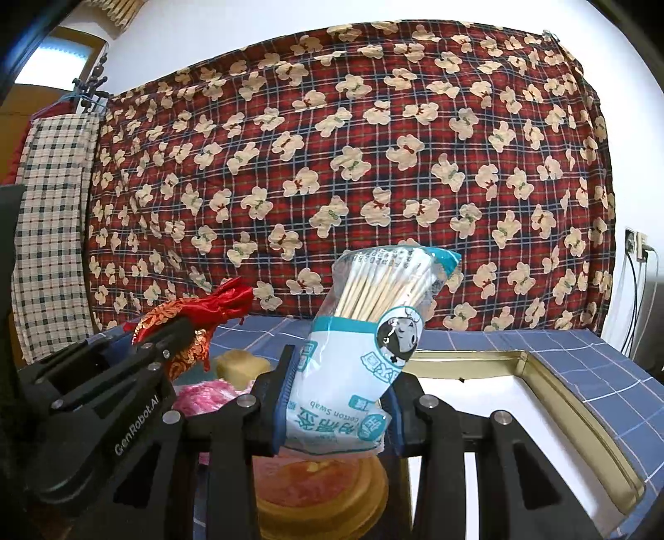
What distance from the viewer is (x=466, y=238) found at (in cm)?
46.4

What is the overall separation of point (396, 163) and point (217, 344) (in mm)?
470

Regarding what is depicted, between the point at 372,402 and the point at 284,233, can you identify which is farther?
the point at 284,233

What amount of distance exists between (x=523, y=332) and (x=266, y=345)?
1.795ft

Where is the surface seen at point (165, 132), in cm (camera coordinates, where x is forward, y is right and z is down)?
(51.3, -48.8, -44.2)

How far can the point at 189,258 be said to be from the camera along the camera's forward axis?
559 millimetres

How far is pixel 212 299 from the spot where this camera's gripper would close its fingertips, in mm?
107

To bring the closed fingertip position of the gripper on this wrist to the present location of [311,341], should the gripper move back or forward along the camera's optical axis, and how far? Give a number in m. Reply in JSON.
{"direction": "back", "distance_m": 0.029}

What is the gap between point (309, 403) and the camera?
8.3 centimetres

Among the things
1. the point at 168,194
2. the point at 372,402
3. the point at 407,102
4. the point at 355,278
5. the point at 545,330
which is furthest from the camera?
the point at 168,194

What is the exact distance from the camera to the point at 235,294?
0.184m

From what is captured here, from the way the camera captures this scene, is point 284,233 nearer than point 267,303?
Yes

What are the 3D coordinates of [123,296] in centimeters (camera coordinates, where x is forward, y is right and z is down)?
(65.6, -72.9, 3.6)

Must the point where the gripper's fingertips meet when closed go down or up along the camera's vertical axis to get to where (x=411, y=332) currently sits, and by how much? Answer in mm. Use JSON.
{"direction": "up", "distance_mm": 19}

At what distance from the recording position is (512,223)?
439 millimetres

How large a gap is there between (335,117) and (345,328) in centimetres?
50.8

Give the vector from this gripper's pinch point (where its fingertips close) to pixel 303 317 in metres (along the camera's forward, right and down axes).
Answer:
(0.421, -0.071, 0.031)

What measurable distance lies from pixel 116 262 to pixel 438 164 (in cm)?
98.7

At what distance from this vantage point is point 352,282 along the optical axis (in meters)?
0.110

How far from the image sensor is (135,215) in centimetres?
57.9

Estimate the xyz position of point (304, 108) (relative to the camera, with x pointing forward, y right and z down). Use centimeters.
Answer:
(46.2, -6.8, -39.4)

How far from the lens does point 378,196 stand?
461mm

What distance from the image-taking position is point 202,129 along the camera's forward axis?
500 millimetres

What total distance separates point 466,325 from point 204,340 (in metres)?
0.515

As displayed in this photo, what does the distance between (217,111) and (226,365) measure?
1.992ft

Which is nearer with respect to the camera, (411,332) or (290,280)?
(411,332)

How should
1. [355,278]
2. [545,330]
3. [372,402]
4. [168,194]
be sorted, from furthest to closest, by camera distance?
[168,194] > [545,330] > [355,278] > [372,402]
